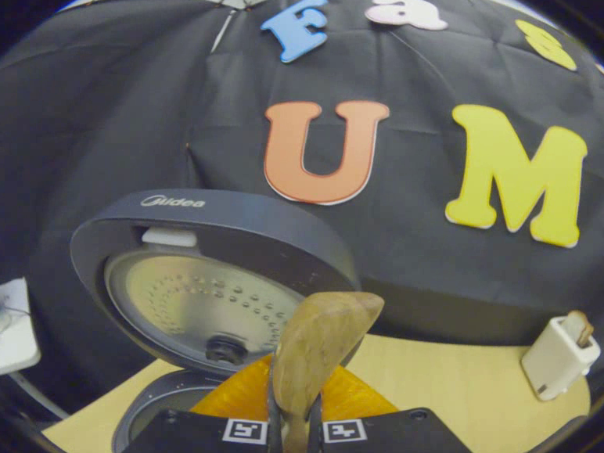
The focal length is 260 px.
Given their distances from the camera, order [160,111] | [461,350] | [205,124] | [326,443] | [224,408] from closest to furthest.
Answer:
[326,443], [224,408], [461,350], [160,111], [205,124]

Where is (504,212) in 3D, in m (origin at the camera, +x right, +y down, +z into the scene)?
(0.447, -0.056, 0.443)

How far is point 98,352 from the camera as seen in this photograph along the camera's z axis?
0.67m

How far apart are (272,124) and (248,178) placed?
0.611 ft

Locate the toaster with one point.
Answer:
(559, 355)

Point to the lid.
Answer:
[206, 299]

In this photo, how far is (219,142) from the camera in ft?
2.34

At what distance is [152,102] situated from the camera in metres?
0.56

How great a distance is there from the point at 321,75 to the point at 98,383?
5.170ft

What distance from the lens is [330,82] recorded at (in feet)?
1.94

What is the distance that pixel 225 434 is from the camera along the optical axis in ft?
0.17

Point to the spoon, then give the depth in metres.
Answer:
(325,340), 0.080 metres

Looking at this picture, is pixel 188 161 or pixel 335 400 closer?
pixel 335 400

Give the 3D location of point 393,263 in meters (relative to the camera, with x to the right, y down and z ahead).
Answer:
(0.215, 0.091, 0.569)

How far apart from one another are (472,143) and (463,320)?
475mm

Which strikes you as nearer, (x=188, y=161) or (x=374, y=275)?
(x=374, y=275)

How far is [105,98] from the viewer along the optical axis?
507 mm

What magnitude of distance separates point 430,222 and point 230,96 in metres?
0.68

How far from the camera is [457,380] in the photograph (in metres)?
0.39

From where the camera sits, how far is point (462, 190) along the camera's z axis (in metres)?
0.49
